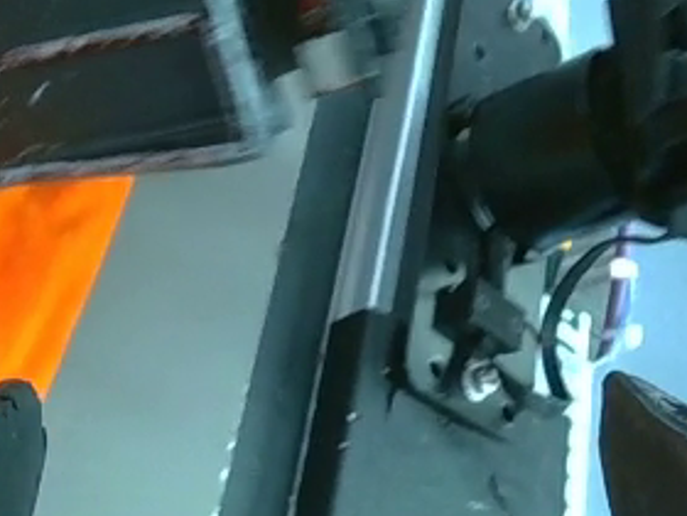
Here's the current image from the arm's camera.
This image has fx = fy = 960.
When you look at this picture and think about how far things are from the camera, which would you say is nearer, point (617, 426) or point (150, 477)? Point (617, 426)
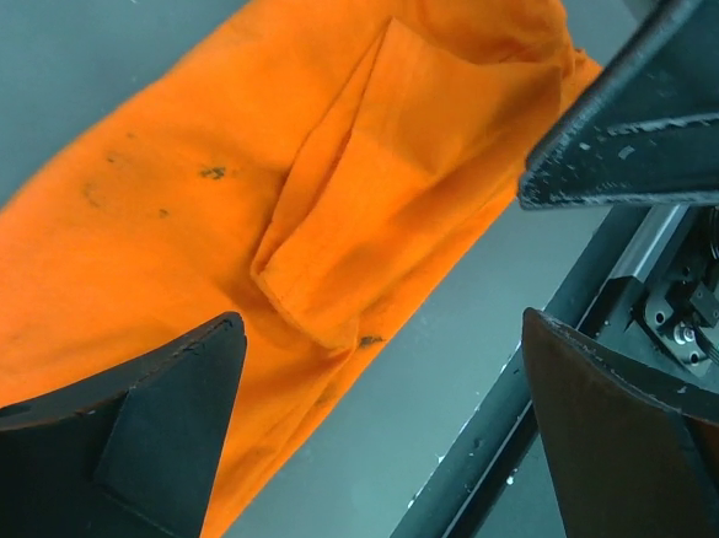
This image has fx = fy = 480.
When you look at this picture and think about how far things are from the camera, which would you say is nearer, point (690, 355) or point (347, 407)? Point (347, 407)
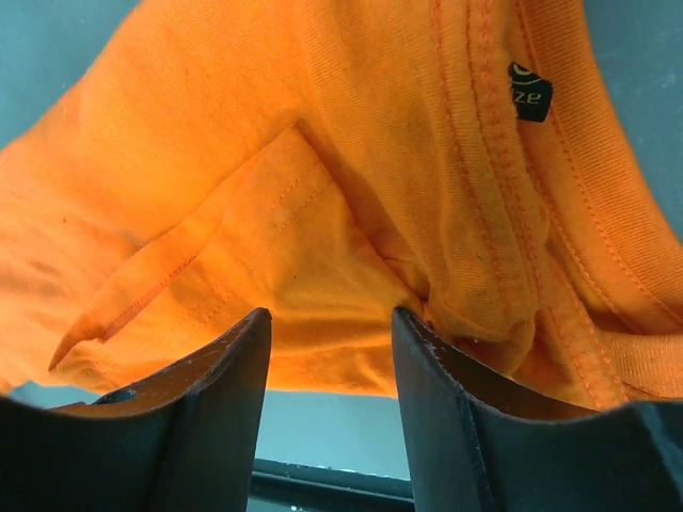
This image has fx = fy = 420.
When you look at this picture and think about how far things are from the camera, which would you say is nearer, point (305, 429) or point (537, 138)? Point (537, 138)
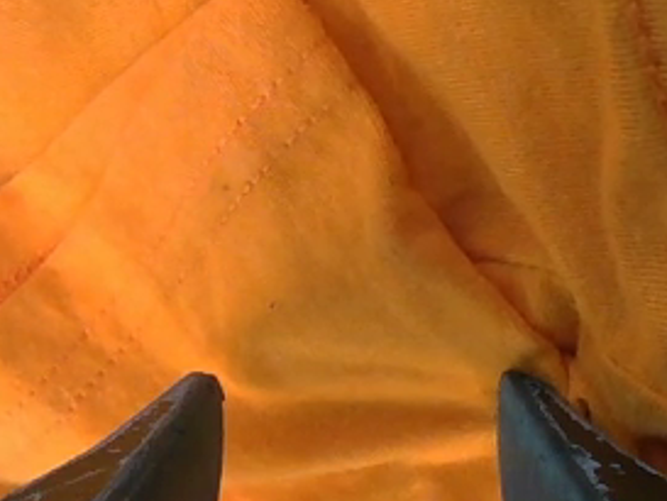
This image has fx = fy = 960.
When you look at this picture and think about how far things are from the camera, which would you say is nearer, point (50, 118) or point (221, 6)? Point (221, 6)
